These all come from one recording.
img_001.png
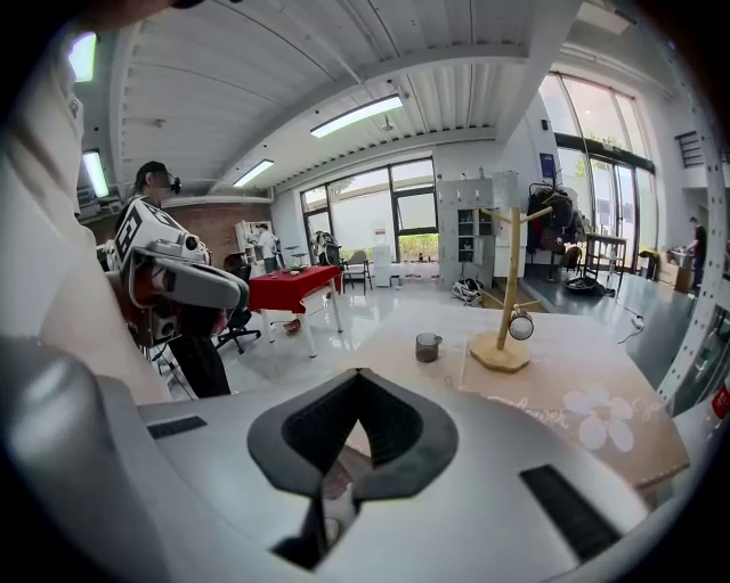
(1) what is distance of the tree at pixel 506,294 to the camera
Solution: I'd estimate 31 cm.
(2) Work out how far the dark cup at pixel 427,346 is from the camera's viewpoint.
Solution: Close to 37 cm.
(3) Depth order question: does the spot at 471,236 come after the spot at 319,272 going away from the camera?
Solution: Yes
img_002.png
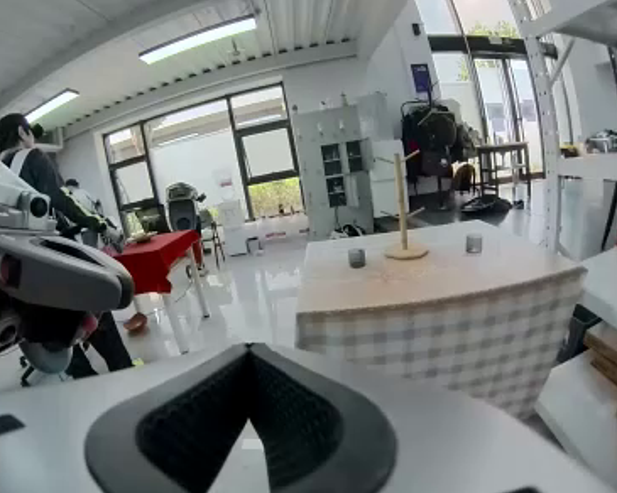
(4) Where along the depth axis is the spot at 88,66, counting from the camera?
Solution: Its depth is about 187 cm.
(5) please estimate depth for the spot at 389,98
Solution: That's 355 cm.
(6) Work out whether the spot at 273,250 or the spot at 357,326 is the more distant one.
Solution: Looks like the spot at 273,250.
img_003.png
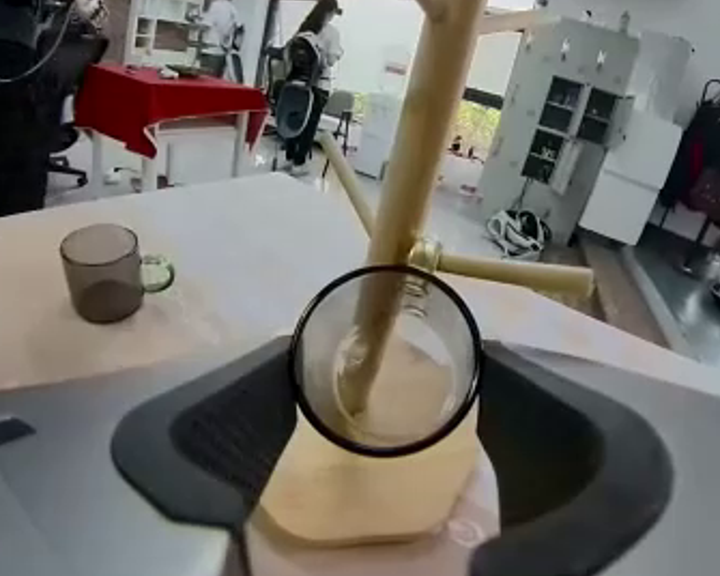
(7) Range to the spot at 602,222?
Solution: About 212 cm from the camera.
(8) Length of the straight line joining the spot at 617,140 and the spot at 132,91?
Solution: ~290 cm
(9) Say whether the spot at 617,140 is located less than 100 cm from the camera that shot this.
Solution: No
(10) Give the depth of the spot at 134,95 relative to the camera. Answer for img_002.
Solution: 311 cm.
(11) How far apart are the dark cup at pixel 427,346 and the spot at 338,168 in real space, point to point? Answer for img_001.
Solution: I'd say 418 cm.
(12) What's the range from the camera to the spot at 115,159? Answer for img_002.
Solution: It's 378 cm away.
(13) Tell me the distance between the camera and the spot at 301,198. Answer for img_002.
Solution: The depth is 421 cm.
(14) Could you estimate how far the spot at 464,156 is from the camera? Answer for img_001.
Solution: About 238 cm.
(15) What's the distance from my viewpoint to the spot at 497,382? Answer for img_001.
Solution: Depth: 27 cm.
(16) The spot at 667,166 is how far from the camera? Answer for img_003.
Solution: It's 165 cm away.
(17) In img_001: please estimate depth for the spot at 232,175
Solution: About 277 cm.
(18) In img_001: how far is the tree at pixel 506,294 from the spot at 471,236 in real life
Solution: About 272 cm, straight-line.
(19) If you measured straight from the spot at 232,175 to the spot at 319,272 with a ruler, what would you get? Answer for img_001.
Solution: 351 cm or so.
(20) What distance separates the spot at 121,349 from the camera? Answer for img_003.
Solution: The camera is 20 cm from the spot at 121,349.
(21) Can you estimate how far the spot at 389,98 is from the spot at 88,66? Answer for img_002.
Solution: They're about 416 cm apart.
